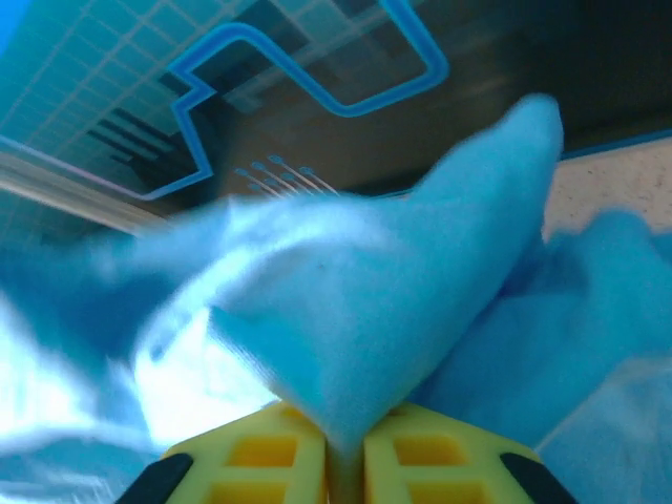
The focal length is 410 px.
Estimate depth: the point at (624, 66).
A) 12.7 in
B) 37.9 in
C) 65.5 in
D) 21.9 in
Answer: A) 12.7 in
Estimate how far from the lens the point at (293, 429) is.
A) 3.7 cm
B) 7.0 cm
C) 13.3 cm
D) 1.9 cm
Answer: B) 7.0 cm
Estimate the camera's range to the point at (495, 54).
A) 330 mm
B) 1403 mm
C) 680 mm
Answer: A) 330 mm
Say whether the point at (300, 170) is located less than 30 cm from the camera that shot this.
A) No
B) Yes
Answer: A) No
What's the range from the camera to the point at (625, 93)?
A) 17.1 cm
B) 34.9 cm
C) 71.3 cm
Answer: B) 34.9 cm
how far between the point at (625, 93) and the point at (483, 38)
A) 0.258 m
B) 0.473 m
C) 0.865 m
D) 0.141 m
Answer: D) 0.141 m
